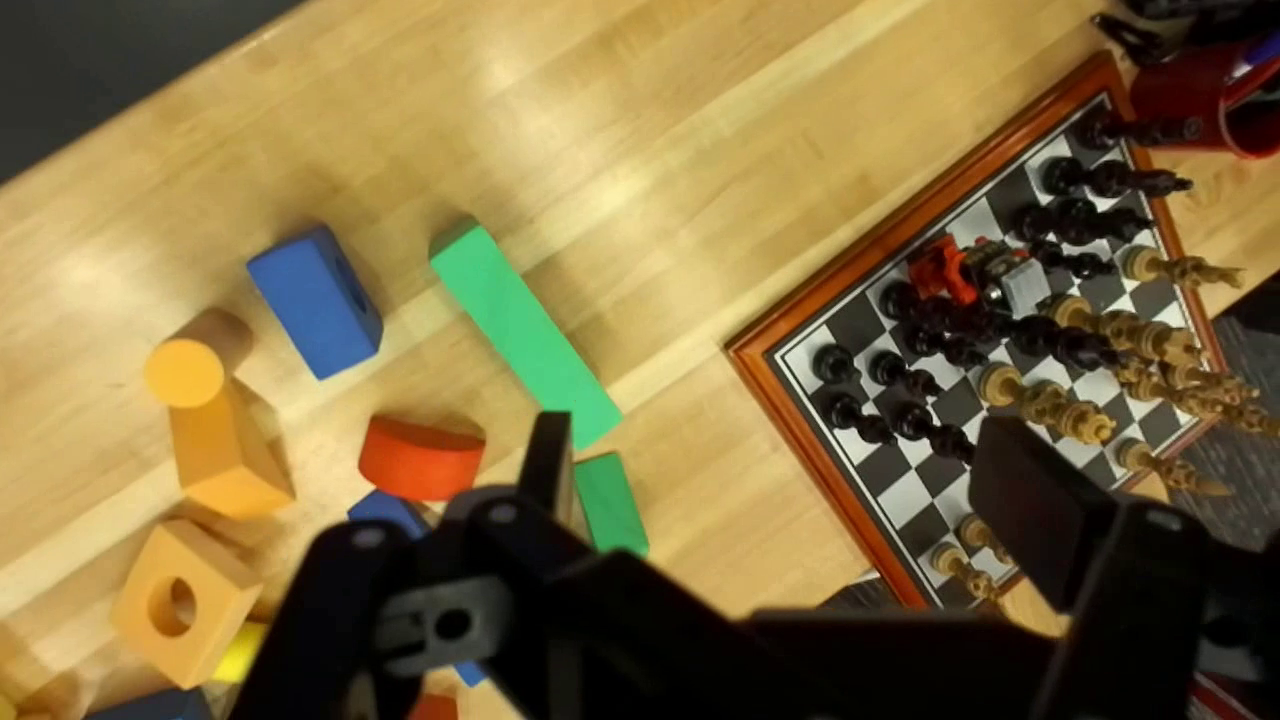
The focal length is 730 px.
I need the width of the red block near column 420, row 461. about 2.0 inches
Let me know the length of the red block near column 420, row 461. about 2.9 inches
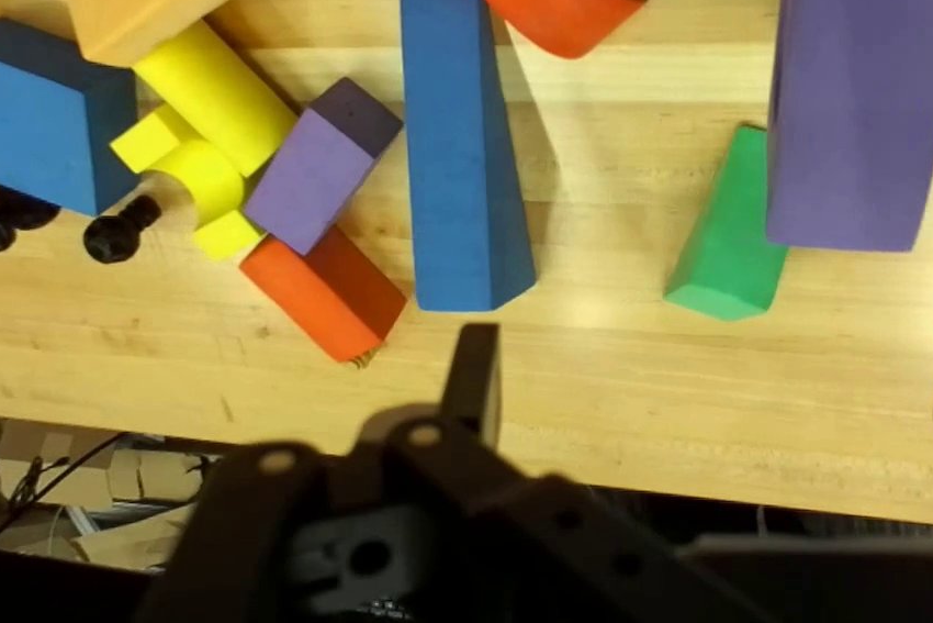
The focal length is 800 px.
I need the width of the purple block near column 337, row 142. about 1.5 inches
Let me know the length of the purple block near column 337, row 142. about 3.3 inches
